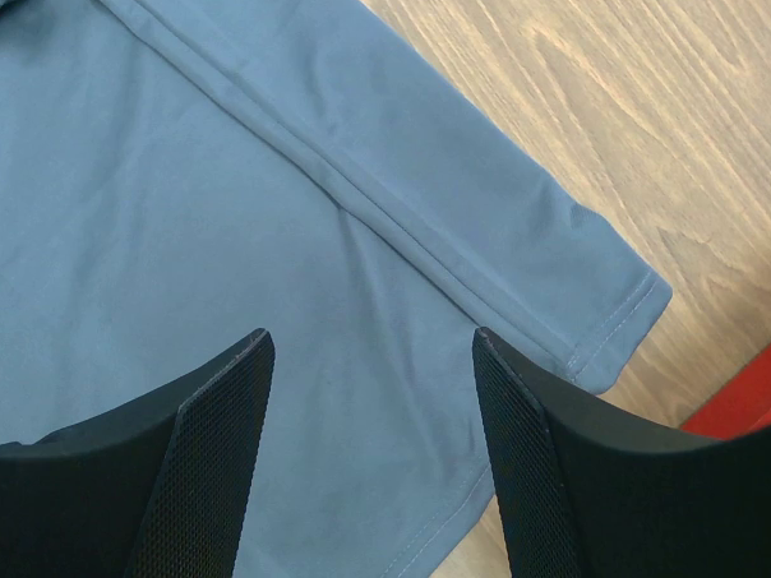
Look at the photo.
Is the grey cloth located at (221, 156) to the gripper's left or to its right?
Left.
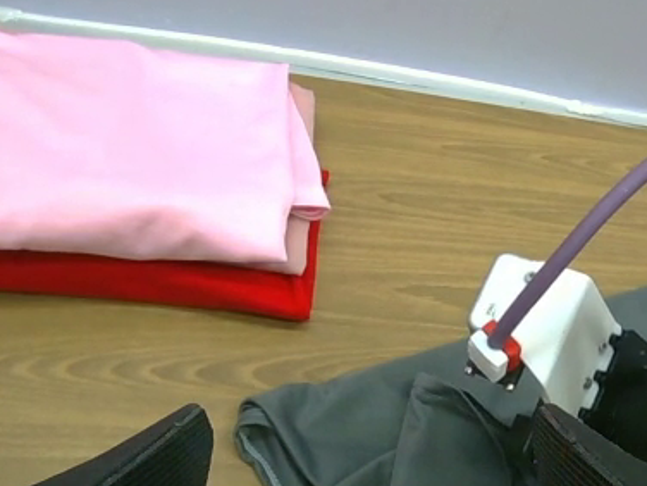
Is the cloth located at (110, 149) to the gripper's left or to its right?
Left.
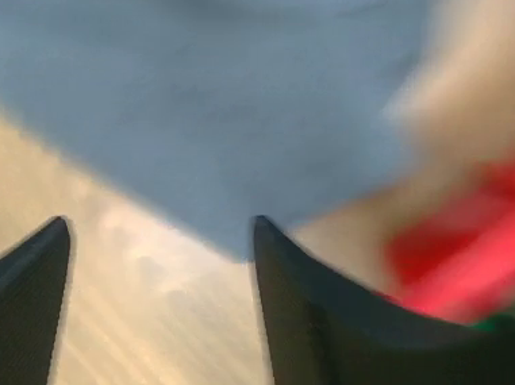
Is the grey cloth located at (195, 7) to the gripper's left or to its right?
Right.
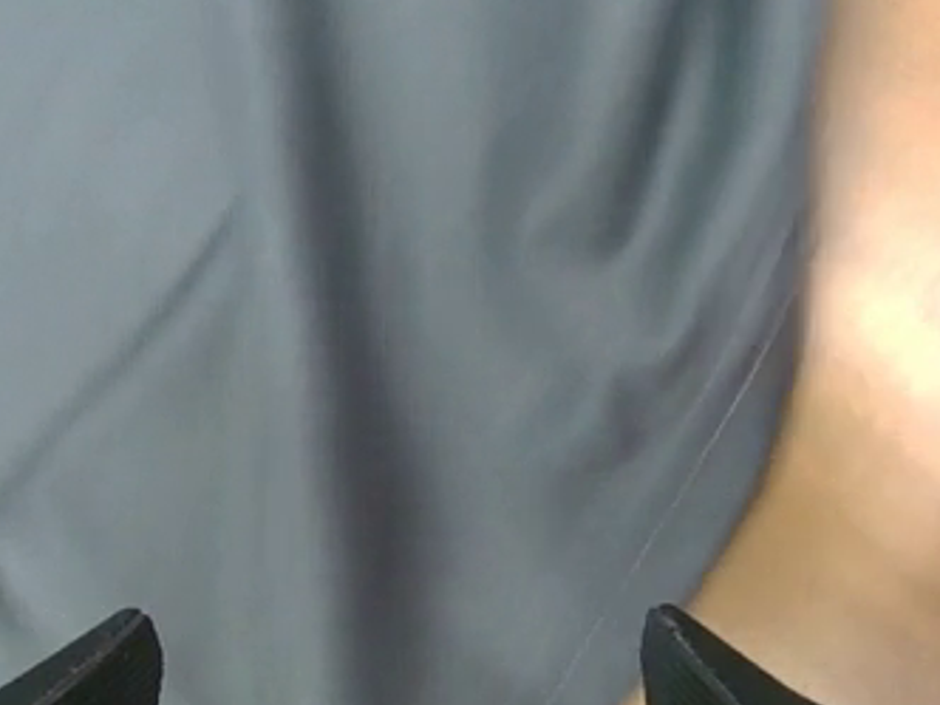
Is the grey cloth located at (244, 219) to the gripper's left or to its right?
Left.
